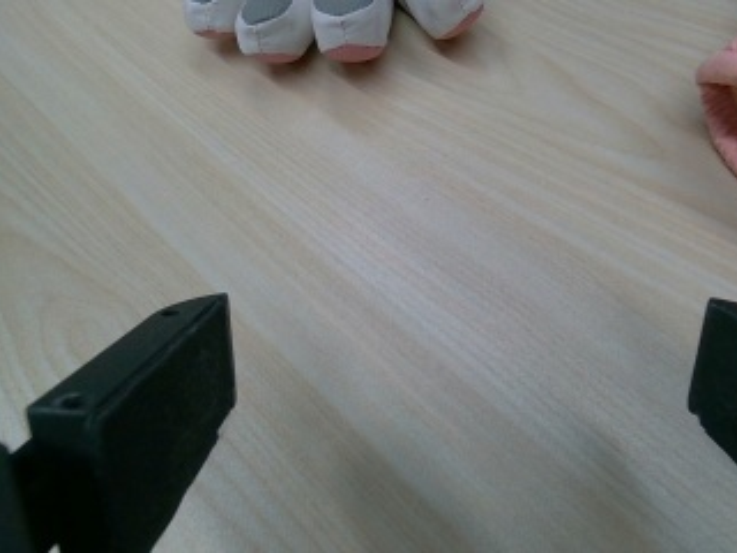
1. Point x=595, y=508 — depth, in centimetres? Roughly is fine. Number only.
11
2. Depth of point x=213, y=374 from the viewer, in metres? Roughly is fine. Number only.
0.09
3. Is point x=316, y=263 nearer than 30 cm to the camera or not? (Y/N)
Y.
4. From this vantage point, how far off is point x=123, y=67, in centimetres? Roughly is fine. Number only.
22
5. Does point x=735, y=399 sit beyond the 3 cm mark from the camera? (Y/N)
Y.
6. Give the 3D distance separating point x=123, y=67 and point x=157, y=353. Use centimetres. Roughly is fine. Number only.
20
